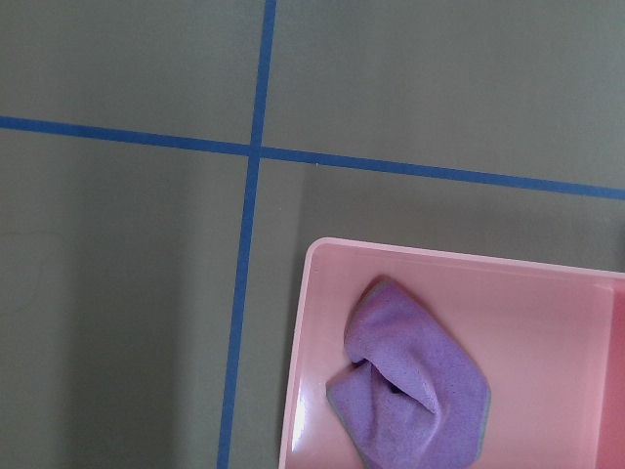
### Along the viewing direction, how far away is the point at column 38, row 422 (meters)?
The distance from the camera to the point at column 38, row 422 is 0.383 meters.

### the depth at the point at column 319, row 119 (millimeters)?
The point at column 319, row 119 appears at a camera distance of 409 millimeters.

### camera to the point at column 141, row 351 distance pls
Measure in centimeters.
Relative to the camera, the point at column 141, row 351 sits at a depth of 39.2 centimeters.

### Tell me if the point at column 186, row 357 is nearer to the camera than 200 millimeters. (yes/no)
No

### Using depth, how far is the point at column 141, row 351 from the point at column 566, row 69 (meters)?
As the crow flies, the point at column 141, row 351 to the point at column 566, row 69 is 0.473 meters.

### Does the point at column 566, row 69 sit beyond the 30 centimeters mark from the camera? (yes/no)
Yes

